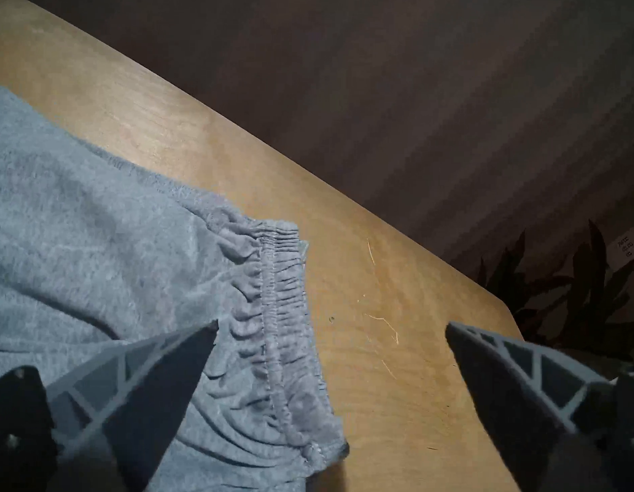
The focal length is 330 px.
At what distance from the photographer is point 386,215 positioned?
1.053 meters

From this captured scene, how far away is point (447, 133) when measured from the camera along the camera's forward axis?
2.841 ft

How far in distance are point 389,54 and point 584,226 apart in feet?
3.177

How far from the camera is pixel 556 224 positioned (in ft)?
3.503

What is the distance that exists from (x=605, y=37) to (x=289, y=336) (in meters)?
1.092

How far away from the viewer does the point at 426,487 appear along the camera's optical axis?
190 mm

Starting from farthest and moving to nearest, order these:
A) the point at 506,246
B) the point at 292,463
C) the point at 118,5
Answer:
the point at 506,246, the point at 118,5, the point at 292,463

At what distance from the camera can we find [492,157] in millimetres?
908

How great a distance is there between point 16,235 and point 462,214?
1.107 meters

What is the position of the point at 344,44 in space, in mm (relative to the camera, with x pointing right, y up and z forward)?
(60, 472, 727)

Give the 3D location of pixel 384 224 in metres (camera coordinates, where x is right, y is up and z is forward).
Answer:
(0.086, 0.026, 0.410)

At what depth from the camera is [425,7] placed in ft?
2.177

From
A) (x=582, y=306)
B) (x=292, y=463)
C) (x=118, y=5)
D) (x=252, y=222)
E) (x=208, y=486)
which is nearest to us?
(x=208, y=486)

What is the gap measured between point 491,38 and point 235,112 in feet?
2.195

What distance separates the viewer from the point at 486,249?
3.751 feet

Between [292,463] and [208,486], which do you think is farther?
[292,463]

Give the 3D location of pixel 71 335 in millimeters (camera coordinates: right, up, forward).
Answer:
(-97, -35, 120)

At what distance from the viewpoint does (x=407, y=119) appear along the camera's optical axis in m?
0.844

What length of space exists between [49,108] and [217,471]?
0.755 ft

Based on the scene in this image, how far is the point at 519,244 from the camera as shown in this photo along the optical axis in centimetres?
104.3

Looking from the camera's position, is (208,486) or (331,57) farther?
(331,57)

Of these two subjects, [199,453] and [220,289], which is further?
[220,289]

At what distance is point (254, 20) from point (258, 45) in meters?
0.056
